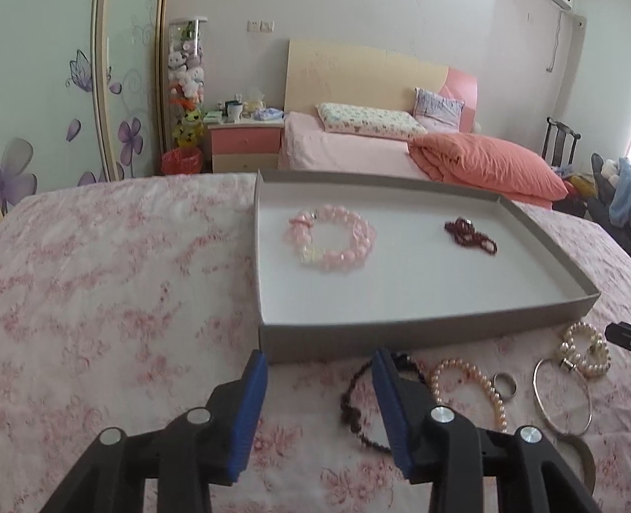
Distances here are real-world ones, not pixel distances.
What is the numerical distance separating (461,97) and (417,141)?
42.33 inches

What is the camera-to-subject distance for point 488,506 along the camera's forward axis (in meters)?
0.103

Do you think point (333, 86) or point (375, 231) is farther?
point (333, 86)

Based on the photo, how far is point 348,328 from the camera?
0.157 m

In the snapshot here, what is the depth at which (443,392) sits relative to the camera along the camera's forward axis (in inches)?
6.48

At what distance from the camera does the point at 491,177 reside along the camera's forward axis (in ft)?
3.585

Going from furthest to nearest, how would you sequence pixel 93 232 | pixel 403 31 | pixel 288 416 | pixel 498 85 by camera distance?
pixel 498 85
pixel 403 31
pixel 93 232
pixel 288 416

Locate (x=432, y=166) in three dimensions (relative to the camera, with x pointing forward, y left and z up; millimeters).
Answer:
(1332, -547, 431)

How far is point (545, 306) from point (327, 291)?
17.4 centimetres

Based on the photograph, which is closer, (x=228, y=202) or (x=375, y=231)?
(x=375, y=231)

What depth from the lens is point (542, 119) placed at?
7.339ft

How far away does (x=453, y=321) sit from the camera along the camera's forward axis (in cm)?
17.0

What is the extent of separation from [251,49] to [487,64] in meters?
1.882

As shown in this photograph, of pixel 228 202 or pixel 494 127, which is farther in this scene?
pixel 494 127

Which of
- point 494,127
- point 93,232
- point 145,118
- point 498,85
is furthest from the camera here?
point 494,127

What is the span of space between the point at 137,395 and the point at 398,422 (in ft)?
0.475

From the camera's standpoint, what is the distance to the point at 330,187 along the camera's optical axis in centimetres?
33.2

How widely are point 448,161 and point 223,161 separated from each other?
1.346m

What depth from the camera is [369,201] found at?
34.3 cm

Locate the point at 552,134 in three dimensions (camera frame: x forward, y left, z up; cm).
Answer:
(192.7, -204.6, 112.8)

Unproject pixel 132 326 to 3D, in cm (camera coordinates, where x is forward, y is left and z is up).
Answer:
(17.8, 12.5, -4.5)

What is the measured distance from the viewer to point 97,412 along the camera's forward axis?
0.409ft

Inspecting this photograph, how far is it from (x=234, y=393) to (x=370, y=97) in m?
2.277
